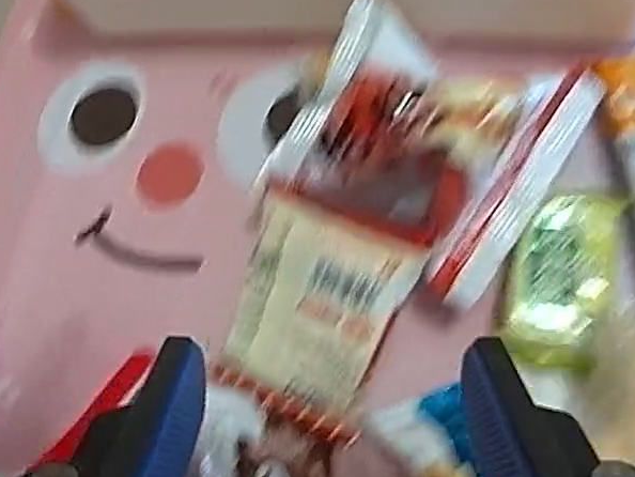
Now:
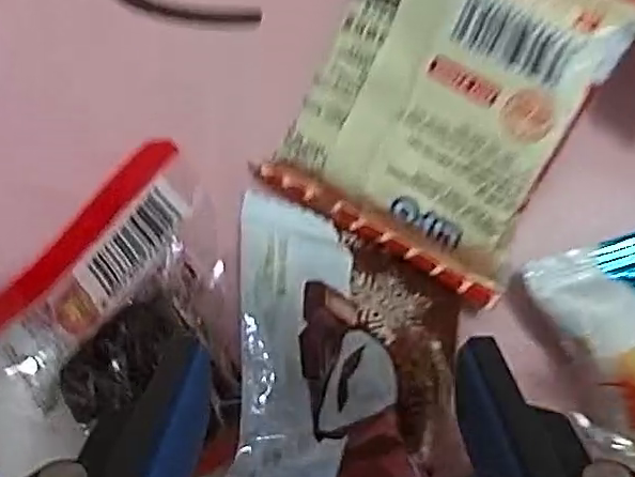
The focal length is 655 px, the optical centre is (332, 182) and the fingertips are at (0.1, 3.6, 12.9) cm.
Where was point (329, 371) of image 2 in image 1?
out of view
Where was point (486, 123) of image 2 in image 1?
[333, 336]
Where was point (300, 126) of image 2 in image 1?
[228, 342]
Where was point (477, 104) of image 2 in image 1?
[327, 325]
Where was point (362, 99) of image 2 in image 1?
[262, 325]
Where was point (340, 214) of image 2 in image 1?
[258, 392]
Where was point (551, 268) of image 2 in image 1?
[388, 415]
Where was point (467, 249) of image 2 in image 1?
[334, 409]
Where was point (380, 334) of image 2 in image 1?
[281, 462]
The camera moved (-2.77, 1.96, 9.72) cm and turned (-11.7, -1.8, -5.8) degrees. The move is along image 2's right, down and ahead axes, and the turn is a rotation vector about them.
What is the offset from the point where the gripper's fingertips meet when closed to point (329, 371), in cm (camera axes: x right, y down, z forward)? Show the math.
Match in image 1: out of view, so can't triangulate
Depth by eye ≈ 12.2 cm
Right of the camera = (x - centre x) · depth / focal length = (329 - 332) · 12.2 / 655 = -0.1 cm
Down from the camera = (y - centre y) · depth / focal length = (371 - 182) · 12.2 / 655 = 3.5 cm
Offset = (right, down, depth) - fingertips = (-0.1, 3.5, 12.2) - (0.1, 3.6, 12.9) = (-0.2, -0.1, -0.7) cm
Would closing now pinch that exact spot? yes
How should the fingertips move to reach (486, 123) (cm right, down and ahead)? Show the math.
Match in image 1: (333, 336)
Lens distortion: small
With the camera's turn undone = (333, 336) rotated by (11.7, 1.8, 5.8) degrees = (345, 200)
Disparity in x = 345 - 486 = -141 px
Pixels from centre = 345 - 332 = 13 px
Depth = (focal length · move right - pixels from centre · move ahead) / disparity = (655 · (-2.77) - 13 · 9.72) / (-141) = (-1814.35 - 126.36) / (-141) = -1940.71 / (-141) = 13.8 cm
Right of the camera = (x - centre x) · depth / focal length = (486 - 332) · 13.8 / 655 = 3.2 cm
Down from the camera = (y - centre y) · depth / focal length = (123 - 182) · 13.8 / 655 = -1.2 cm
Offset = (right, down, depth) - fingertips = (3.2, -1.2, 13.8) - (0.1, 3.6, 12.9) = (3.1, -4.8, 0.9) cm
Would closing now pinch that exact spot? no
